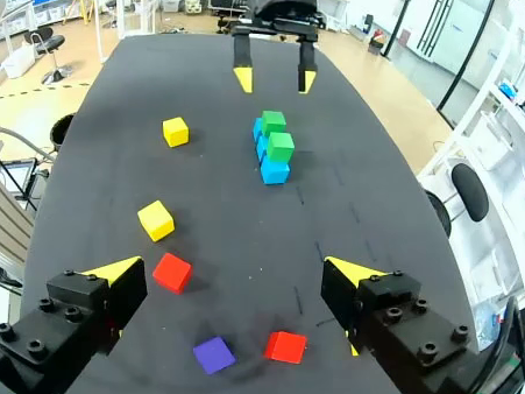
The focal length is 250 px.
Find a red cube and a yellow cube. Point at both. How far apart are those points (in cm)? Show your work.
Red cube: at (171, 273), depth: about 22.3 cm
Yellow cube: at (156, 218), depth: about 25.8 cm
Difference in the image plane: about 5.5 cm
Depth difference = 25.8 - 22.3 = 3.5 cm
Straight-line distance = sqrt(difference in the image plane^2 + depth difference^2) = sqrt(5.5^2 + 3.5^2) = 6.5 cm
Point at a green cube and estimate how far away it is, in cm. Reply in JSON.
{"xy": [279, 148], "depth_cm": 32.3}
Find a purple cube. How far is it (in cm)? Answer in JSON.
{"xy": [213, 352], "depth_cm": 17.9}
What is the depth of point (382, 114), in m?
2.146
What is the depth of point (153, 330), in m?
0.206
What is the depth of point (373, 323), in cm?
5.7
